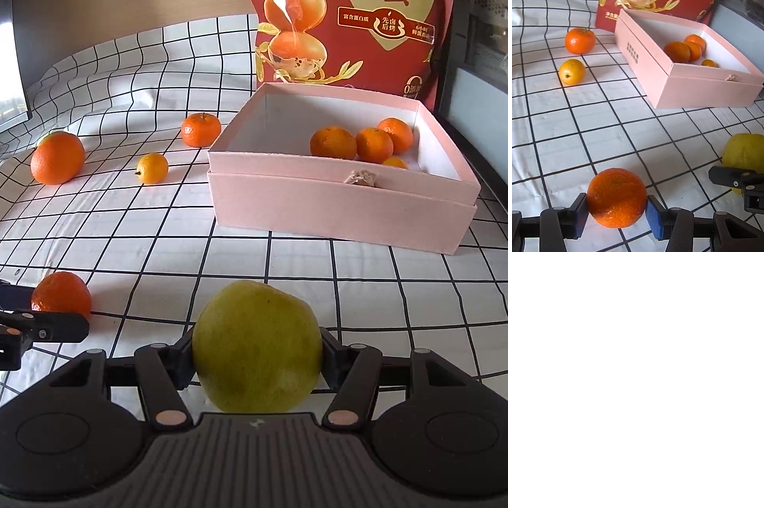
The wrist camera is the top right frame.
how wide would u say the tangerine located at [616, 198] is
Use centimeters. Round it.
About 4 centimeters
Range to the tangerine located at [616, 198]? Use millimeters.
About 129 millimeters
